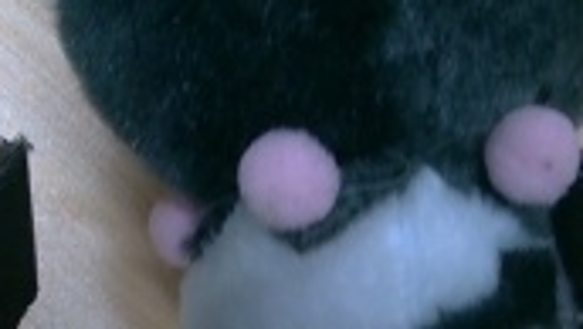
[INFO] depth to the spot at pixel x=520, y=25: 7 cm
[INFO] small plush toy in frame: 1
